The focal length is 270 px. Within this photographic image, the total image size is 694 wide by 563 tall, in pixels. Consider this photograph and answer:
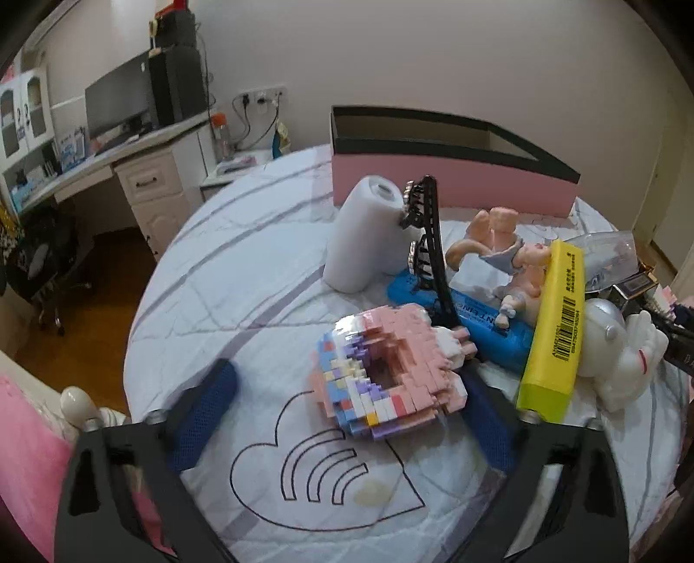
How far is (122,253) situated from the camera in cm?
137.8

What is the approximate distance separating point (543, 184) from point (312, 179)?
24.0 cm

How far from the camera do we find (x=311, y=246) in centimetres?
17.1

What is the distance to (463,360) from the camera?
3.74 inches

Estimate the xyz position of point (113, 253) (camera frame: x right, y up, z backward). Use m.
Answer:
(-1.604, 0.222, -1.380)

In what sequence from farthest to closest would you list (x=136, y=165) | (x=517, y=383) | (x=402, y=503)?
(x=136, y=165), (x=517, y=383), (x=402, y=503)

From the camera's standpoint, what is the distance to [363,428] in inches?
3.10

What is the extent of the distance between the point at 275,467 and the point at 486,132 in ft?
1.676

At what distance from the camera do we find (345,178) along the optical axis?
0.201 metres

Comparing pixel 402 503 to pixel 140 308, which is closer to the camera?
pixel 402 503

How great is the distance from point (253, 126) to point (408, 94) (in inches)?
31.11

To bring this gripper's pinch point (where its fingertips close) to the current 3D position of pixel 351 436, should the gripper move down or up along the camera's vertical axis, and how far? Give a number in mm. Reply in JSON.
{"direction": "down", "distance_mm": 22}

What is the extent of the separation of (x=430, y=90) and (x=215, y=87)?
107.4 centimetres

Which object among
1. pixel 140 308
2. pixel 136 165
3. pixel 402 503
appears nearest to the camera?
pixel 402 503

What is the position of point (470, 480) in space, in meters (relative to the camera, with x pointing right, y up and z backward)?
(0.049, -0.073, -0.071)

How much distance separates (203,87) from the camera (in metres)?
0.872

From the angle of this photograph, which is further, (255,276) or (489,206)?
(489,206)

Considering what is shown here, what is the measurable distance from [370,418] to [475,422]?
0.129ft

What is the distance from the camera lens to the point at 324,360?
96 mm

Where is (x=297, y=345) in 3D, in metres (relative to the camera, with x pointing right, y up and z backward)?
(-0.019, -0.027, -0.118)

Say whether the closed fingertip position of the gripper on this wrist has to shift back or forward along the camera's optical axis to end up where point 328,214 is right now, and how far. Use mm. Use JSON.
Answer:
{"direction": "forward", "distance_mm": 72}

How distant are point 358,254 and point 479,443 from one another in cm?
10.2

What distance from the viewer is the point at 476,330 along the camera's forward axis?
111 millimetres

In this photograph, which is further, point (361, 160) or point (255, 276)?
point (361, 160)

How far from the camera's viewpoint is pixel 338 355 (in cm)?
9.6

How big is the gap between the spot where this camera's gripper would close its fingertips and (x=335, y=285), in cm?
3.7

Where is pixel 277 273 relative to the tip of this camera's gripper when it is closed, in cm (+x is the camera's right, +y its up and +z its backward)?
(-3.6, 4.1, -2.2)
